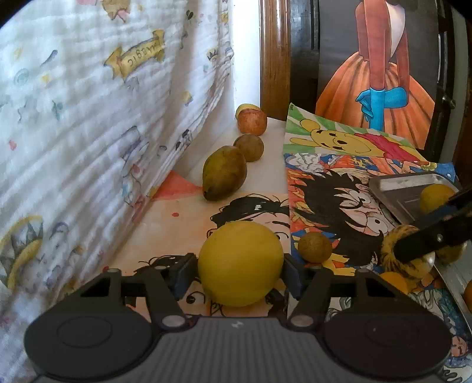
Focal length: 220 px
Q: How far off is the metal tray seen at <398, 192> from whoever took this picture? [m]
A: 0.256 m
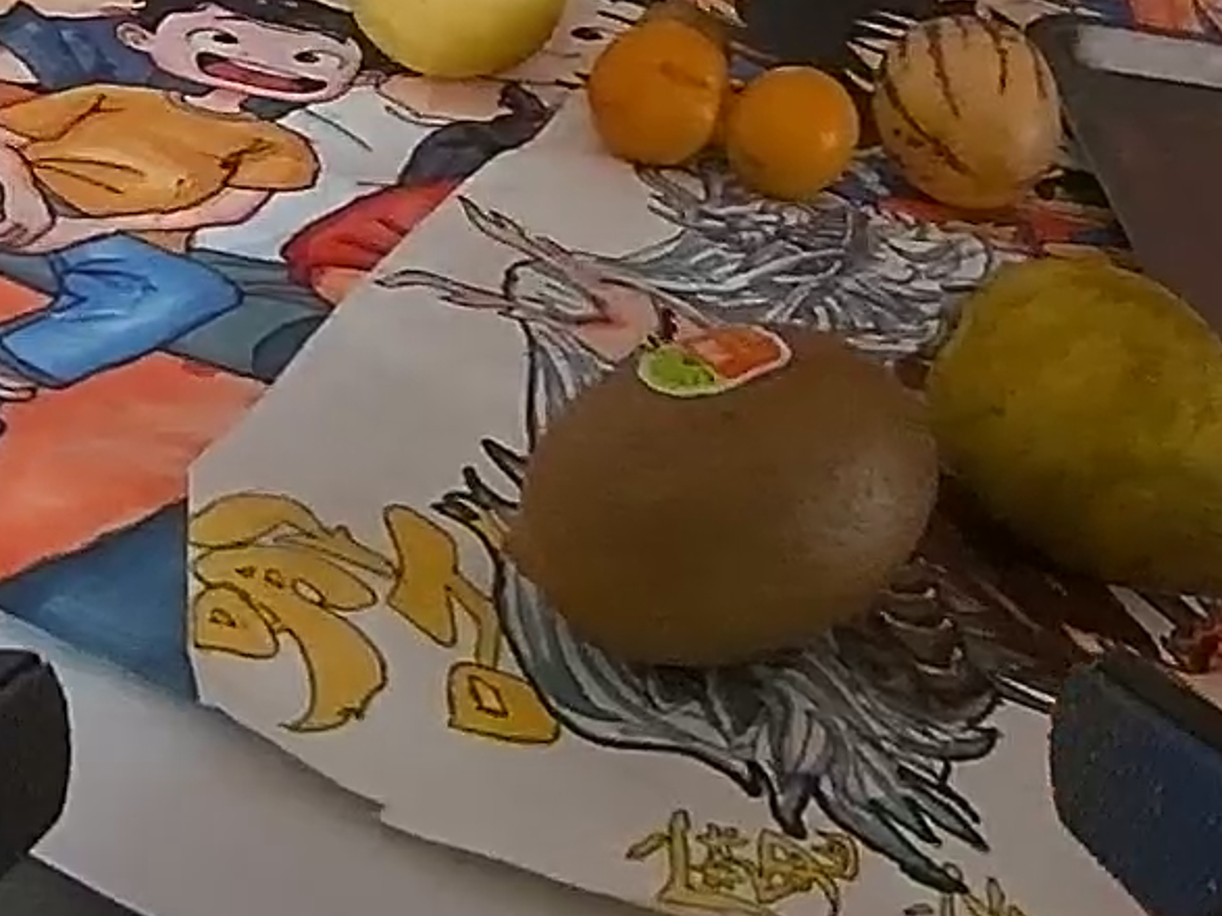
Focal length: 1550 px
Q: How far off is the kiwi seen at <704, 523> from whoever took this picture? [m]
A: 0.212 m
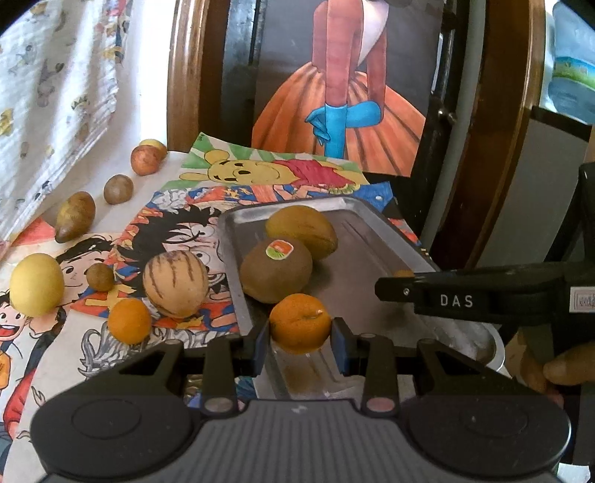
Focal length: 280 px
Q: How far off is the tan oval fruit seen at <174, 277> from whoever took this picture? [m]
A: 0.177 m
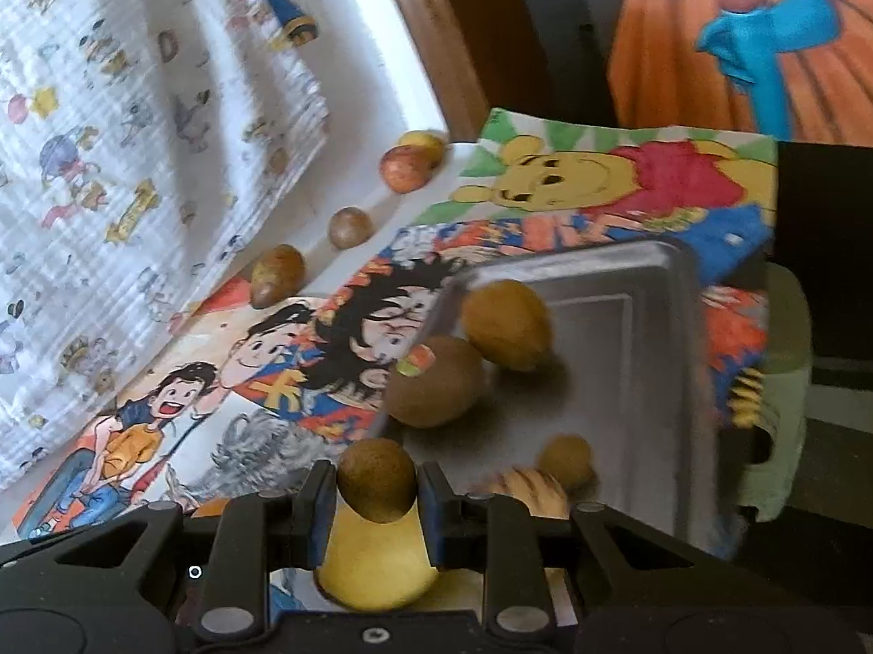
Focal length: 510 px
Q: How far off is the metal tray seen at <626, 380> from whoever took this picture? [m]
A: 0.264 m
